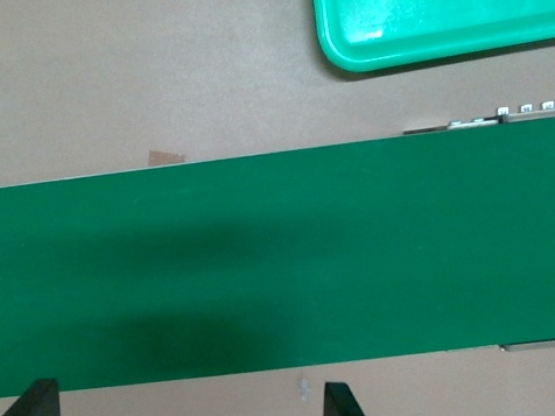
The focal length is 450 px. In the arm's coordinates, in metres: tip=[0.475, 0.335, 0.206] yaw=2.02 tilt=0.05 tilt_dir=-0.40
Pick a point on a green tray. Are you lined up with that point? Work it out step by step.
Green tray: pixel (392, 7)
Going straight down, the gripper lands at: (215, 288)
Error right in the image: about 0.132 m
Error up in the image: about 0.196 m
Image right, in the arm's axes = (cos(yaw), sin(yaw)) = (cos(2.02), sin(2.02)) = (-0.434, 0.901)
Image up, in the arm's axes = (-sin(yaw), cos(yaw)) = (-0.901, -0.434)
Move = error right * image right + error up * image up = 0.132 * (-0.434, 0.901) + 0.196 * (-0.901, -0.434) = (-0.234, 0.034) m
Goal = tip + move = (0.475, 0.335) + (-0.234, 0.034) = (0.241, 0.369) m
Length of the move = sqrt((-0.234)^2 + 0.034^2) = 0.236 m
Lined up (within 0.02 m)? 0.236 >= 0.02, so no
